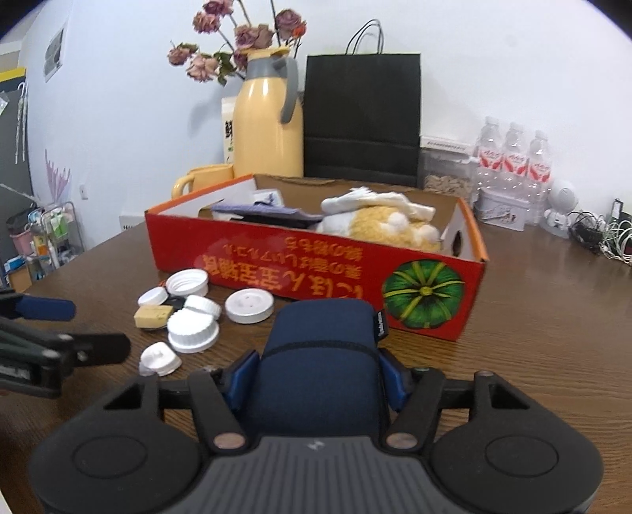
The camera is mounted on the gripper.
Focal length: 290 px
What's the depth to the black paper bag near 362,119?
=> approx. 53.0 centimeters
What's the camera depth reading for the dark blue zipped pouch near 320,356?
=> approx. 11.9 centimeters
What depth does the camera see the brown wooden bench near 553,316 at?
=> approx. 23.7 centimeters
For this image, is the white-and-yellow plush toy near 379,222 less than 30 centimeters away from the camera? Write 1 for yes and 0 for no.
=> 1
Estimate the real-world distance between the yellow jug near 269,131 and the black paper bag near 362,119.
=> approx. 20.0 centimeters
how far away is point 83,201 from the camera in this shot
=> approx. 119.5 centimeters
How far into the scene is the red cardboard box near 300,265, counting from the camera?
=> approx. 22.7 centimeters
